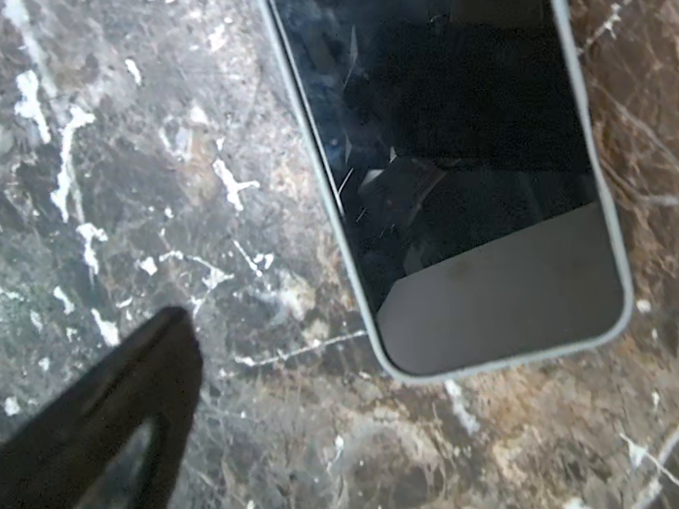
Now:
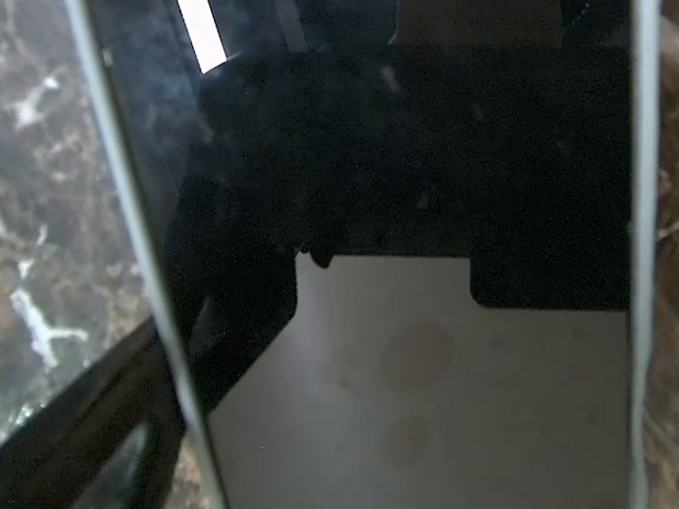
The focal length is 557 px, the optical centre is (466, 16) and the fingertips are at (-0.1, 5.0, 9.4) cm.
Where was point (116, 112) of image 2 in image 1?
[269, 20]
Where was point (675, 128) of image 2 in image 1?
out of view
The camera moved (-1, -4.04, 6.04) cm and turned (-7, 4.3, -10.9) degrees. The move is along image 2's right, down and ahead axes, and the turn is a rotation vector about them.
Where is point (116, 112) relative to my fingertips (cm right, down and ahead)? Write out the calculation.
Same point in image 1: (269, 20)
Lens distortion: small
Without the rotation = (269, 20) rotated by (7, -4.3, 10.9) degrees = (228, -92)
Parallax in y = -92 - 112 = -204 px
Pixels from centre = -92 - 16 = -108 px
Depth = (focal length × move down - pixels from centre × move ahead) / parallax = (557 × (-4.04) - (-108) × 6.04) / (-204) = (-2250.28 - (-652.32)) / (-204) = -1597.96 / (-204) = 7.8 cm
Right of the camera = (x - centre x) × depth / focal length = (116 - 466) × 7.8 / 557 = -4.9 cm
Down from the camera = (y - centre y) × depth / focal length = (112 - 16) × 7.8 / 557 = 1.3 cm
From the fingertips = (right, down, depth) - fingertips = (-4.9, 1.3, 7.8) - (-0.1, 5.0, 9.4) = (-4.8, -3.7, -1.6) cm
Would closing now pinch that exact spot? no
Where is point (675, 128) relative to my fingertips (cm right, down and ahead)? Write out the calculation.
Same point in image 1: out of view, so can't triangulate
Depth ≈ 8.7 cm
Right of the camera ≈ 3.2 cm
Down from the camera ≈ 1.6 cm
From the fingertips = (right, down, depth) - fingertips = (3.2, 1.6, 8.7) - (-0.1, 5.0, 9.4) = (3.3, -3.4, -0.7) cm
Would closing now pinch that exact spot? no
